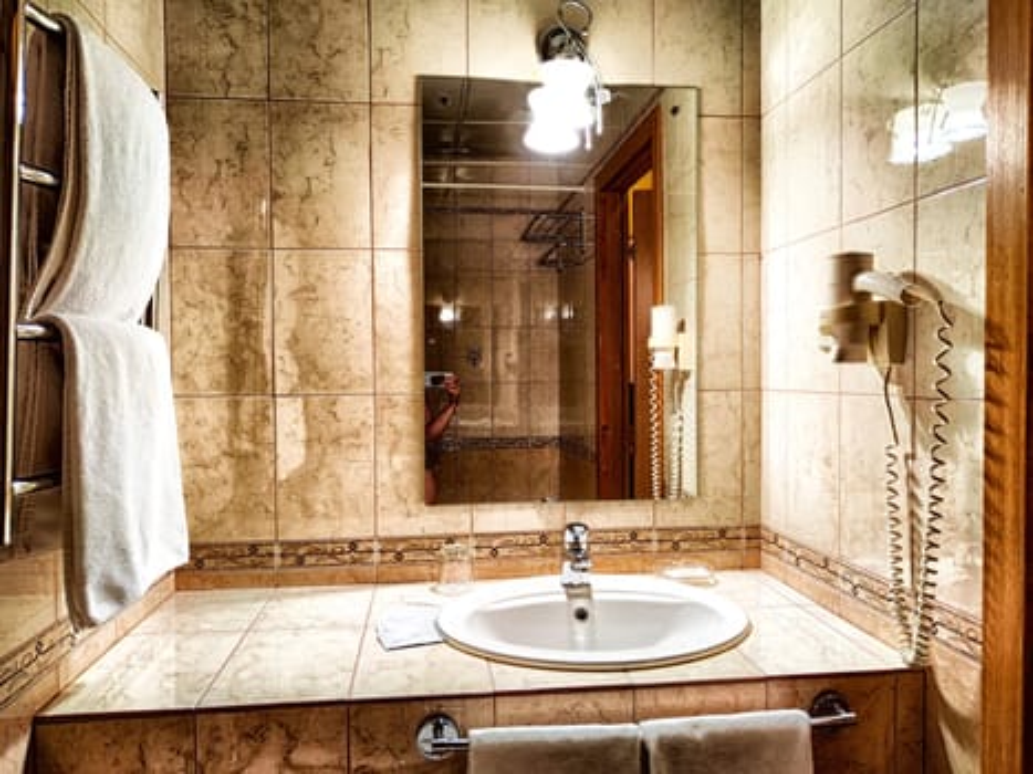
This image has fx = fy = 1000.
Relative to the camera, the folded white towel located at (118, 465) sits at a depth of 128 cm.
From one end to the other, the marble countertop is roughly 128 cm.
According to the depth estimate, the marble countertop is 145 cm from the camera.
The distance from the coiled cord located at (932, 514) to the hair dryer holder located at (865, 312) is 31 cm.
